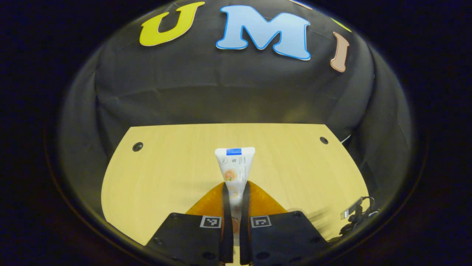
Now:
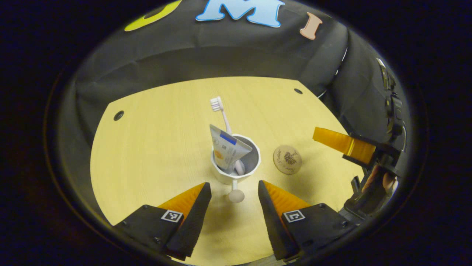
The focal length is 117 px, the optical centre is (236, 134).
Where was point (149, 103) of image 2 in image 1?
[166, 143]
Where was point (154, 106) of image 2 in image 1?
[170, 148]
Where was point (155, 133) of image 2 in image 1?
[167, 179]
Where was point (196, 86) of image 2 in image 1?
[217, 132]
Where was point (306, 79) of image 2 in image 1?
[334, 123]
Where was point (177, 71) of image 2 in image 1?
[199, 111]
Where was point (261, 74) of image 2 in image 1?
[287, 119]
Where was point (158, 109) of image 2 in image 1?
[174, 153]
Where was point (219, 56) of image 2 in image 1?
[244, 99]
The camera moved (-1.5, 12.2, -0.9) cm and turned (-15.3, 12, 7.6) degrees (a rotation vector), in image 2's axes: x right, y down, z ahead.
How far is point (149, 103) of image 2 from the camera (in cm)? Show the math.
In image 1: (166, 143)
Lens distortion: too large to triangulate
Depth by eye ≈ 37.1 cm
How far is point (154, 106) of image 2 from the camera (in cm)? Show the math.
In image 1: (170, 148)
Lens distortion: too large to triangulate
Depth by eye ≈ 36.4 cm
